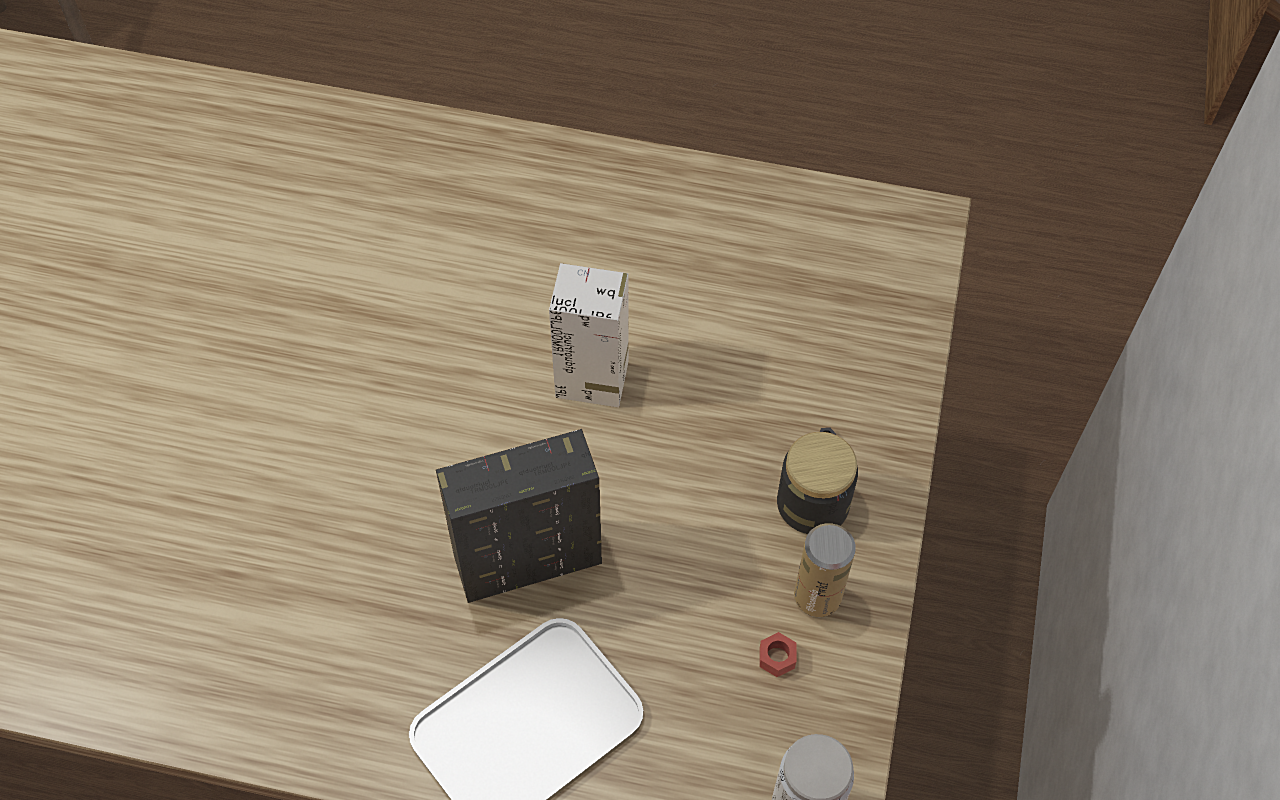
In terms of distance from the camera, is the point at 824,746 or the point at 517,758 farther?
the point at 517,758

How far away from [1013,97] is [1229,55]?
0.40 metres

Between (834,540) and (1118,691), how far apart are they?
1.571 feet

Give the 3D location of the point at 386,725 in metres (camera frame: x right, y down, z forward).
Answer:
(-0.270, 0.346, 1.741)

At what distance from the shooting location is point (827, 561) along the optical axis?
5.560ft

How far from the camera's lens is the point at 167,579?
1825 millimetres

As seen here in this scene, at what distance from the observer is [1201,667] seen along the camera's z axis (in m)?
1.60

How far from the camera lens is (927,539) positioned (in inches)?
107.12

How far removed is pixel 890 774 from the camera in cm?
251.7

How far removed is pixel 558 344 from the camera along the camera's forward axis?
1.84m

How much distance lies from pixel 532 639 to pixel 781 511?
12.45 inches

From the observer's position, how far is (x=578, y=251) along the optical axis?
2.06m

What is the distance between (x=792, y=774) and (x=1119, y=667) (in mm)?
578

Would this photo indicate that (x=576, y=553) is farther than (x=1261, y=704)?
Yes

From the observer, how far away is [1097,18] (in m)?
3.32

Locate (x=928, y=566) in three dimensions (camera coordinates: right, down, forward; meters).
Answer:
(0.475, 0.274, 2.696)

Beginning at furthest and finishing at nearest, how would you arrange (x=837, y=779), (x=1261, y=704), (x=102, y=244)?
1. (x=102, y=244)
2. (x=837, y=779)
3. (x=1261, y=704)
